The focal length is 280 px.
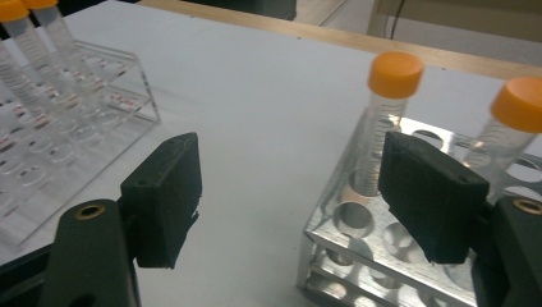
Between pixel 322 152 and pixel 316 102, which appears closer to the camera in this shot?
pixel 322 152

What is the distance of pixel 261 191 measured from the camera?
0.226m

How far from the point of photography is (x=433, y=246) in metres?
0.073

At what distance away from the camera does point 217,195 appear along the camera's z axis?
22.4 cm

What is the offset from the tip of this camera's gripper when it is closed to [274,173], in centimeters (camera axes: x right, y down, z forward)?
(-0.6, 1.1, 12.7)

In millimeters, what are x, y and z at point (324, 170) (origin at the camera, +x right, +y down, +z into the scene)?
(46, 15, 241)

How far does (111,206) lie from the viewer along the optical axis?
6.8 cm

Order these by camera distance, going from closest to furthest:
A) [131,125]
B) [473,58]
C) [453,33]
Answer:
1. [131,125]
2. [473,58]
3. [453,33]

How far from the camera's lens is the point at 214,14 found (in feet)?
1.756

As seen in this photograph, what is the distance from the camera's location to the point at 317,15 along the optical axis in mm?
2210

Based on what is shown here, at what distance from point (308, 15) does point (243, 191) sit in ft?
7.556

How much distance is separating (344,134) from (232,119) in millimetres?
115

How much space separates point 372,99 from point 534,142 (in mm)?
245

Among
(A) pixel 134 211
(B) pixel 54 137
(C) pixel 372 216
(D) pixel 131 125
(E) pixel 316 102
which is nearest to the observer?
(A) pixel 134 211

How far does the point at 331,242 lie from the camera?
0.391ft

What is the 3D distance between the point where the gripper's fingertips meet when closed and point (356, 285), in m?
0.069

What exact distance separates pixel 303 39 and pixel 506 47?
2.160 m

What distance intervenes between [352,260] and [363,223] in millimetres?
19

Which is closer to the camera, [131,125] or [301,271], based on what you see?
[301,271]

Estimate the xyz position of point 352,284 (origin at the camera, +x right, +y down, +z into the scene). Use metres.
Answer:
(0.039, 0.064, 0.134)

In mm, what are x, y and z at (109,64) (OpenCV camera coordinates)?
(-138, -76, 236)

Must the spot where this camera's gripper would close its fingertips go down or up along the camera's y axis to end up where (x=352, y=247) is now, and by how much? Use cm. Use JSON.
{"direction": "down", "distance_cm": 3.3}

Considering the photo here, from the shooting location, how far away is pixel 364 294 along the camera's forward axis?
0.134m

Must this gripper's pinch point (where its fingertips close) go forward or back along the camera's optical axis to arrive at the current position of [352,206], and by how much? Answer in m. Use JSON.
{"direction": "forward", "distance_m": 0.018}

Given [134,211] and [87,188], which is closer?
[134,211]

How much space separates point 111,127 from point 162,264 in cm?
20.4

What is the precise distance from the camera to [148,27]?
0.451 meters
